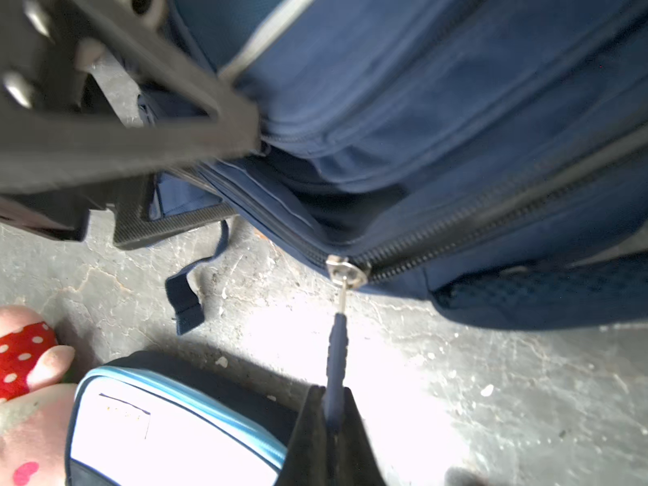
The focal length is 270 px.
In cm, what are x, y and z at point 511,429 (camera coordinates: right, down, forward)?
(9.9, 9.2, 14.0)

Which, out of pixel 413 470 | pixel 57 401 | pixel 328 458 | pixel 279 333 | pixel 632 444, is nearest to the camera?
pixel 328 458

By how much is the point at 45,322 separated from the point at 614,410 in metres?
0.491

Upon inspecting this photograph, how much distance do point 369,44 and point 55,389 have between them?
38.1 centimetres

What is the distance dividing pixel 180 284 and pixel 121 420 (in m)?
0.103

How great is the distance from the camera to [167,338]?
0.828 ft

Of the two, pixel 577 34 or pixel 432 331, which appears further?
pixel 432 331

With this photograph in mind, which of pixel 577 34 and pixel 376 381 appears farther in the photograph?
pixel 376 381

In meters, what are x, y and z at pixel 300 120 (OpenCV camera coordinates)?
(-0.009, -0.044, 0.106)

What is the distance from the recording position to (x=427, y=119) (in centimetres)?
9.2

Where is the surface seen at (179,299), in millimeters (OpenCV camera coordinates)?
(-118, 43, 228)

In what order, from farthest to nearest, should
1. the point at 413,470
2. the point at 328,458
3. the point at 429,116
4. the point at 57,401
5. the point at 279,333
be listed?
the point at 57,401 → the point at 279,333 → the point at 413,470 → the point at 429,116 → the point at 328,458

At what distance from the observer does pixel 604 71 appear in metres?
0.078

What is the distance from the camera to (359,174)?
104mm

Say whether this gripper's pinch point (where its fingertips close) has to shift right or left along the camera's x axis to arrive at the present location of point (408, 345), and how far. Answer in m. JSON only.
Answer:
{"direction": "right", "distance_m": 0.049}

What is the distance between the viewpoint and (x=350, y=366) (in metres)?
0.177

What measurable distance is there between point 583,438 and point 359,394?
0.113 m

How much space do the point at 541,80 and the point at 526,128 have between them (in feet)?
0.043

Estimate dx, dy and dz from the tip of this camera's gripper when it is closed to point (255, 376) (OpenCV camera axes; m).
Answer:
(-0.054, 0.045, 0.115)

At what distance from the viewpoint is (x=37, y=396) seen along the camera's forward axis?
261 millimetres

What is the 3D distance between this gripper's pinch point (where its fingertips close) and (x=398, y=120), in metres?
0.094

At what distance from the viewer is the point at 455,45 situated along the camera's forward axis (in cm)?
8.6

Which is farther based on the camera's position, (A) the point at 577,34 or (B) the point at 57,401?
(B) the point at 57,401

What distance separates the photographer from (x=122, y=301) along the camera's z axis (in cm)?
28.4

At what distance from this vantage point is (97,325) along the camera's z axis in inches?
11.84

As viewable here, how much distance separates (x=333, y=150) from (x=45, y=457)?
1.118ft

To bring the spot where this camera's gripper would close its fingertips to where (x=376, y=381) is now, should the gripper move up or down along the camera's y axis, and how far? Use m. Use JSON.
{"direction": "down", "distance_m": 0.031}
